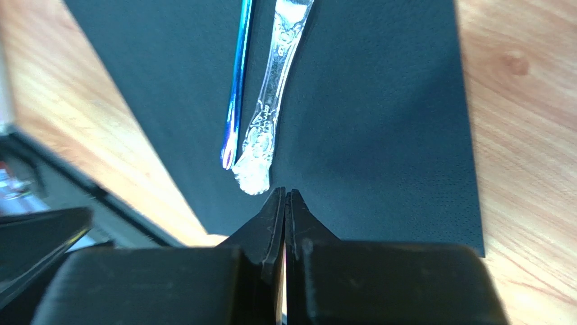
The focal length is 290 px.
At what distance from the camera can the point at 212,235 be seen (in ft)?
0.83

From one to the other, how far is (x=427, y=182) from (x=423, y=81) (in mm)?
47

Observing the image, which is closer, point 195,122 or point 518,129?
point 518,129

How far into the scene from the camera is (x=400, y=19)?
103 mm

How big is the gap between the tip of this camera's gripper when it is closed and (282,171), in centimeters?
2.4

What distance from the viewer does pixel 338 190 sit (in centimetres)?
15.8

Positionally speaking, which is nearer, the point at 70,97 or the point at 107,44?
the point at 107,44

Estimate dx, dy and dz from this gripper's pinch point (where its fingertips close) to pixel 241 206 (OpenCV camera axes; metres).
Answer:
(-0.031, 0.015, 0.060)

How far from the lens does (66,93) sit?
0.24 meters

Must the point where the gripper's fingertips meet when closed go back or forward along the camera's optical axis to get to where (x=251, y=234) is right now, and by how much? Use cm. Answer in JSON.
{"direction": "back", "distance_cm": 6.1}

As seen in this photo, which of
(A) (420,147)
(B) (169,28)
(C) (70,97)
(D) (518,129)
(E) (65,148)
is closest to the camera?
(D) (518,129)

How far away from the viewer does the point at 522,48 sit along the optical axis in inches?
3.63

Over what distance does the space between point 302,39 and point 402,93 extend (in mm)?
47

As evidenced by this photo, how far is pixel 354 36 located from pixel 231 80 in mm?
68

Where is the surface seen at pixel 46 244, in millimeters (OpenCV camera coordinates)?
(-110, 38, 133)

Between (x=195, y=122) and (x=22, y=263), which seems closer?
(x=22, y=263)

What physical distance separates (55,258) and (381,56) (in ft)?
0.55

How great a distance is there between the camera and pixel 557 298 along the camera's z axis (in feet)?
0.44

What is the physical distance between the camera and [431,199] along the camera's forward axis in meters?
0.14

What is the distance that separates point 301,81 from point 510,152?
88mm

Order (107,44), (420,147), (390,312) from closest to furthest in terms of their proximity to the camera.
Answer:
(390,312), (420,147), (107,44)

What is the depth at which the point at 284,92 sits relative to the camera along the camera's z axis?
0.462 feet

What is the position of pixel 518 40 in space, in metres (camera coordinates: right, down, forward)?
(0.074, -0.038, 0.092)

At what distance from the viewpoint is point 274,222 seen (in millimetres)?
98

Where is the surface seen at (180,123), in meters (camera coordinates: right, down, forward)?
(-0.069, -0.025, 0.190)

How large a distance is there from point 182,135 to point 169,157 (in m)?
0.03

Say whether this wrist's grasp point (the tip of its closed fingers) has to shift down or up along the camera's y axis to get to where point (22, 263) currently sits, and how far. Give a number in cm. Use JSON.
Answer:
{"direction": "down", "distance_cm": 2.7}
